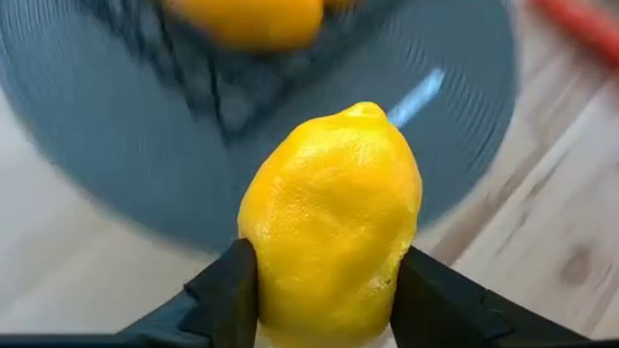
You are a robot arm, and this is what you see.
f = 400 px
the yellow toy lemon near (334, 230)-pixel (68, 114) closer to camera ... yellow toy lemon near (334, 230)
which nearer pixel (494, 30) vs pixel (316, 64) ... pixel (316, 64)
pixel (288, 131) depth (meters) ... 0.248
distance from camera to pixel (408, 271) (meters) ... 0.088
pixel (0, 243) camera depth (meters) ... 0.192
pixel (397, 85) distance from lens (meters) ... 0.280
the yellow toy lemon near (334, 230) to pixel (68, 114) straight line (meters) ... 0.196
